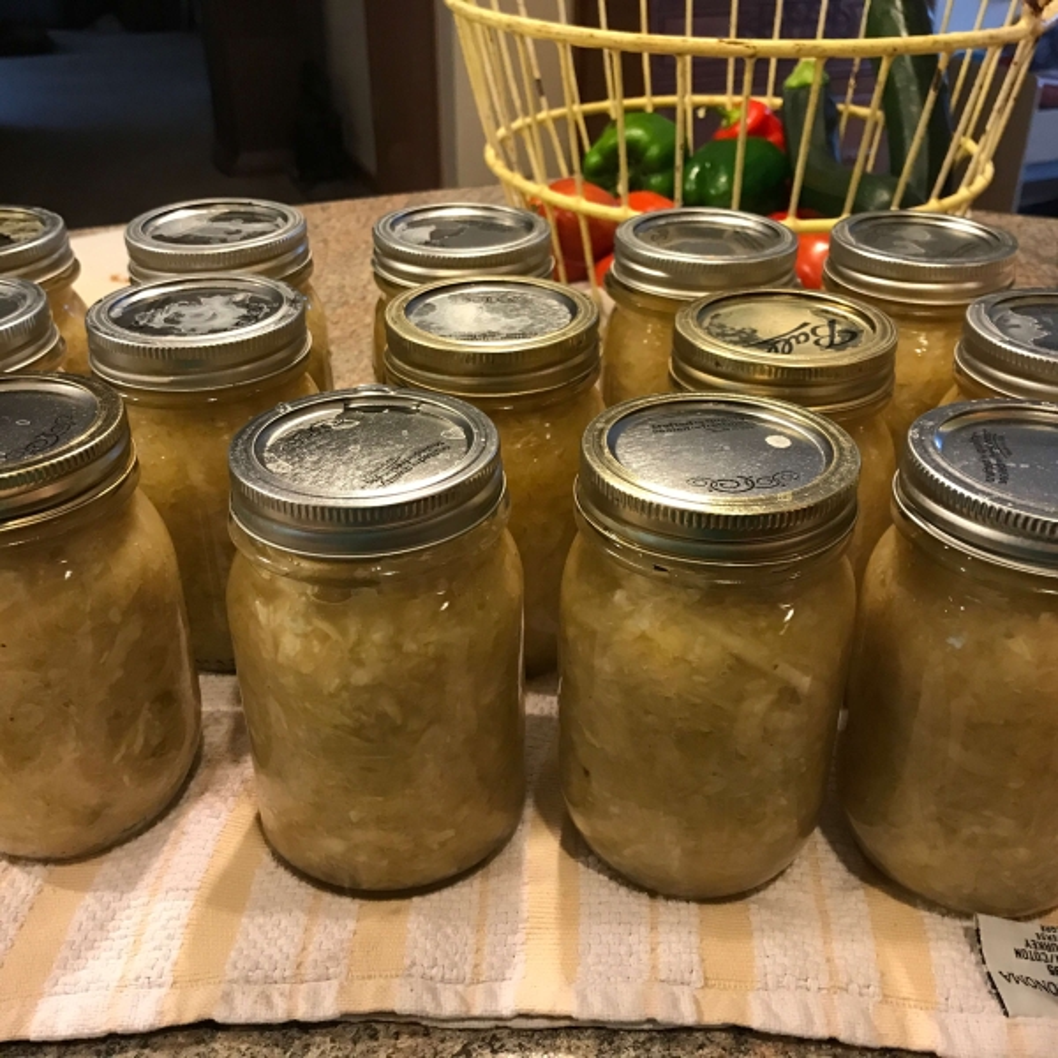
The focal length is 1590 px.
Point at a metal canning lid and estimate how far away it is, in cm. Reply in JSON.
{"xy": [718, 478], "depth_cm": 42.0}
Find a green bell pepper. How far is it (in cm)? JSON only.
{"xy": [722, 175], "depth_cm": 81.4}
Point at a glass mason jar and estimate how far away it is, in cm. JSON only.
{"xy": [379, 633], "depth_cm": 42.0}
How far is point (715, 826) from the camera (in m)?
0.44
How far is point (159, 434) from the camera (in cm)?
50.6
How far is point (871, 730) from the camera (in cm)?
45.2
